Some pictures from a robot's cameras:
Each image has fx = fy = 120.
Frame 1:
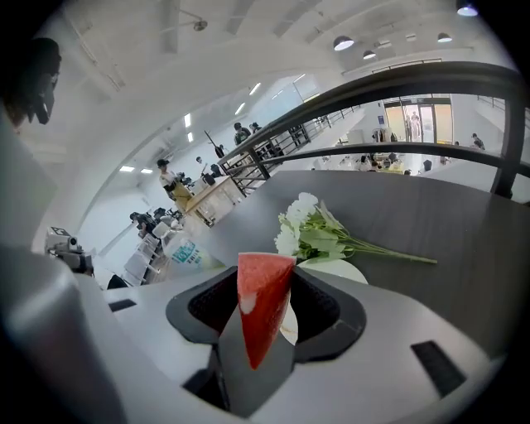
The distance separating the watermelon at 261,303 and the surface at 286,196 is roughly 41.8 cm.
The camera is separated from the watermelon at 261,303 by 7.1 cm.
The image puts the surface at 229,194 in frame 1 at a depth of 300.7 cm.
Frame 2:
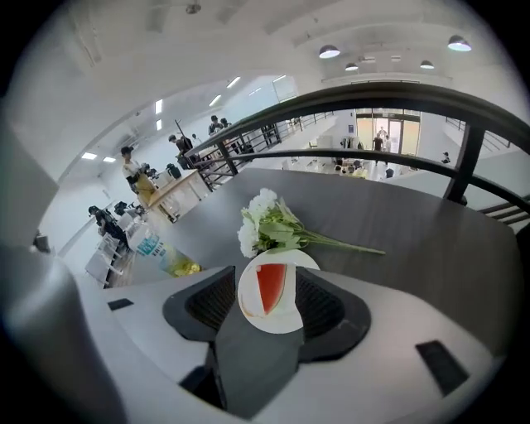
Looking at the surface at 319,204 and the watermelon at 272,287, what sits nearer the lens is the watermelon at 272,287.
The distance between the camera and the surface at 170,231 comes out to 49.9 cm.
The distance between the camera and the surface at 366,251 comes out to 19.0 cm.
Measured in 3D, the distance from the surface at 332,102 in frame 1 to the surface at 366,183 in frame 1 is 29.9 cm.
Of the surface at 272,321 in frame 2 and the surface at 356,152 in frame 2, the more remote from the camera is the surface at 356,152 in frame 2.
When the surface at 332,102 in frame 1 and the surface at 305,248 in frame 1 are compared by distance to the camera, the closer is the surface at 305,248 in frame 1.
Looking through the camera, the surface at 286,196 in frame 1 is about 46.7 cm away.
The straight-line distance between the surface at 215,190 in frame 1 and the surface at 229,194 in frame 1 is 130.7 cm.
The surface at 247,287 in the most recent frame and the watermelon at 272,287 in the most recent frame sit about 4.9 cm from each other.
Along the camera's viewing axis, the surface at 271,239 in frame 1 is 34.2 cm out.
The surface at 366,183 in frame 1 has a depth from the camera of 28.8 cm.
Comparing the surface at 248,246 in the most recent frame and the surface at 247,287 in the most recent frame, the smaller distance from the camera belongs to the surface at 247,287 in the most recent frame.
